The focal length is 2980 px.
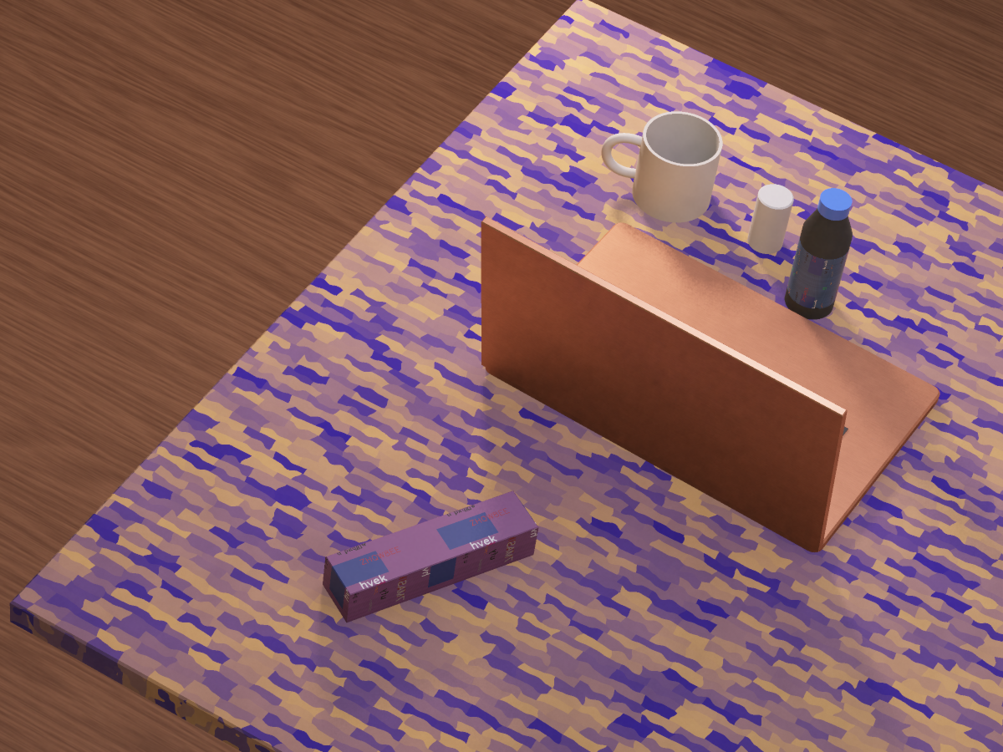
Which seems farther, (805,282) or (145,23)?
(145,23)

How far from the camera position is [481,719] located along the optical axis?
2486 mm

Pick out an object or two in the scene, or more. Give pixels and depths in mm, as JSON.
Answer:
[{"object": "cylinder", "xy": [770, 219], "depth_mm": 2866}, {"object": "box", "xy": [430, 556], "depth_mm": 2548}]

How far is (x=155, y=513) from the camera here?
8.523ft

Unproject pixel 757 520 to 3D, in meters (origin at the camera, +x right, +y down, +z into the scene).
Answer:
(0.229, 0.129, 2.661)

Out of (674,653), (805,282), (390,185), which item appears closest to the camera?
(674,653)

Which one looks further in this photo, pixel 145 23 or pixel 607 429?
pixel 145 23

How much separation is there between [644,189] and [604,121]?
0.13 meters

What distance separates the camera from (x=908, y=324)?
285.7cm

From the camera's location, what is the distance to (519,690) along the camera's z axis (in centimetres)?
251.0

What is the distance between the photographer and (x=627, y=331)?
2.56 metres

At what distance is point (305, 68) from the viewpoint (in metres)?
4.25

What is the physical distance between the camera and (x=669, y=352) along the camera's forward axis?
254.0cm

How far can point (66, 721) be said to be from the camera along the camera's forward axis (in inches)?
135.72

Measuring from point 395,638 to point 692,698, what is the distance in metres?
0.26

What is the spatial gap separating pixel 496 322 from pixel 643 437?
16.7 centimetres

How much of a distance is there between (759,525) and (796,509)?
0.07m

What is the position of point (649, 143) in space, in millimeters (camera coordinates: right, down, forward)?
(146, -228, 2925)
